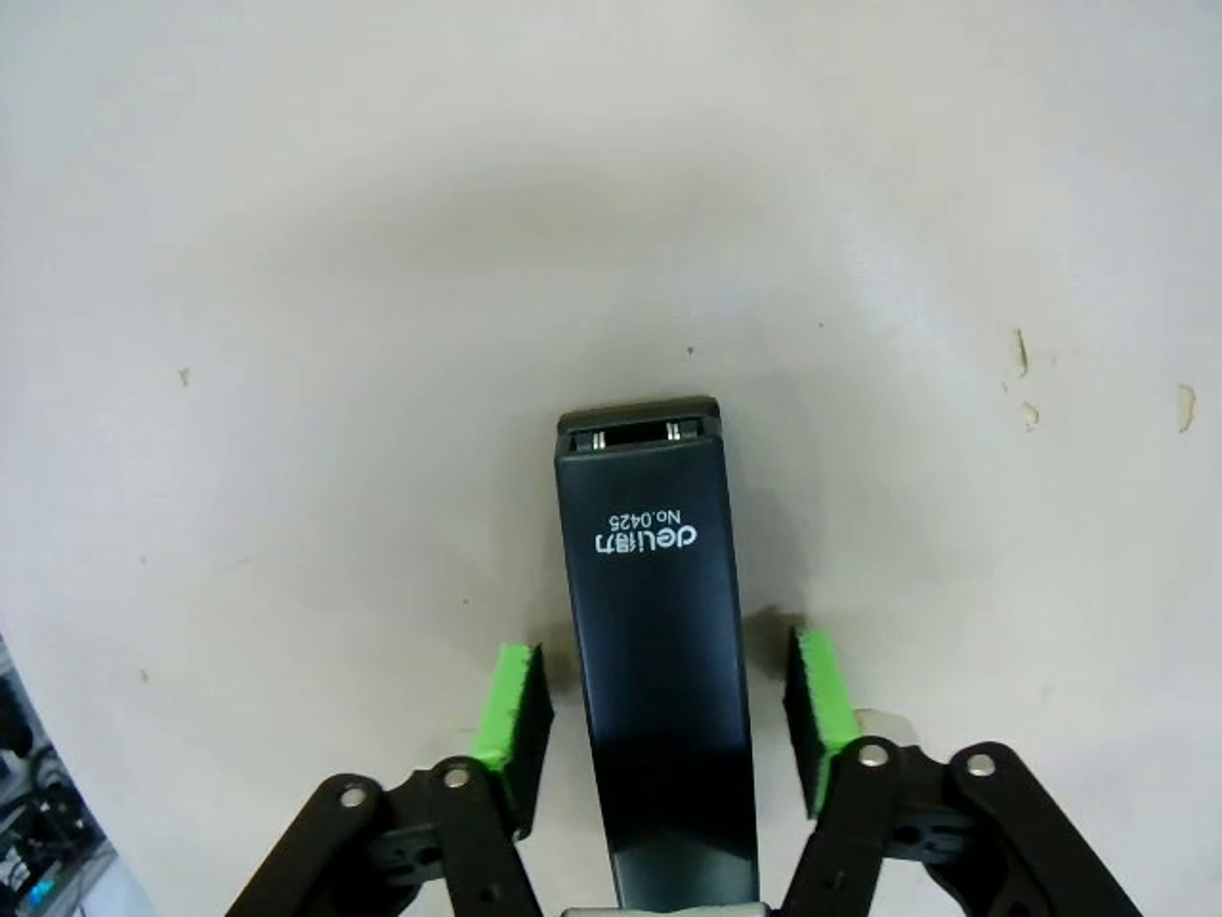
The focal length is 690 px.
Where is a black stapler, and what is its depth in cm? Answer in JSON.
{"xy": [650, 614], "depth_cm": 11.5}
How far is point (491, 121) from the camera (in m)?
0.129
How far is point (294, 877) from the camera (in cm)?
7.5
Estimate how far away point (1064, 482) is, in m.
0.142
